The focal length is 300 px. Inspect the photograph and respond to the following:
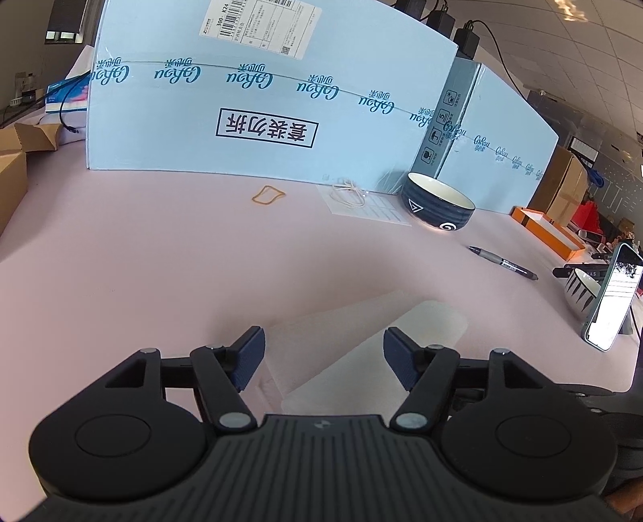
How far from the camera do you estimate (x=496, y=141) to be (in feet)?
1.634

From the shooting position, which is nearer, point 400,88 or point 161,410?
point 161,410

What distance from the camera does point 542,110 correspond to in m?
4.644

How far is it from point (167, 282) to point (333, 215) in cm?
21.2

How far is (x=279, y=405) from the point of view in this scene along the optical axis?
0.474ft

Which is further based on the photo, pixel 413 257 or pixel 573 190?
pixel 573 190

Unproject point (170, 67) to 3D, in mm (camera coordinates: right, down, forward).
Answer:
(-170, -218, 254)

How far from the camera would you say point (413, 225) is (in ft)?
1.311

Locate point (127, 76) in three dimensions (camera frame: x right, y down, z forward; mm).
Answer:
(-220, -209, 238)

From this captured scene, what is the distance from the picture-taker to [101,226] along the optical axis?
0.213m

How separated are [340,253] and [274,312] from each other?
107 mm

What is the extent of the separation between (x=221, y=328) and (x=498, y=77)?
0.576m

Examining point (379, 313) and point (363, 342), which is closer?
point (363, 342)

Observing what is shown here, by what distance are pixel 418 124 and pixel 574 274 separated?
338mm

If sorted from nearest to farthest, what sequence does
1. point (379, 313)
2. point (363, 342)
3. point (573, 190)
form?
point (363, 342) → point (379, 313) → point (573, 190)

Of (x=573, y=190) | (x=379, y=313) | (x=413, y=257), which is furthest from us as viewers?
(x=573, y=190)

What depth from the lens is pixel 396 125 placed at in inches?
15.70

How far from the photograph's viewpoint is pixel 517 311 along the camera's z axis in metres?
0.294

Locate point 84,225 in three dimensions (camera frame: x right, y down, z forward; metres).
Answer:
(-0.212, -0.032, 0.206)

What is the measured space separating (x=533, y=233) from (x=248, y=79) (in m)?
0.732

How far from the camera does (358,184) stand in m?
0.445

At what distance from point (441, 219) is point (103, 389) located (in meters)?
0.400

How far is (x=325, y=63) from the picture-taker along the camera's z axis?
0.312m
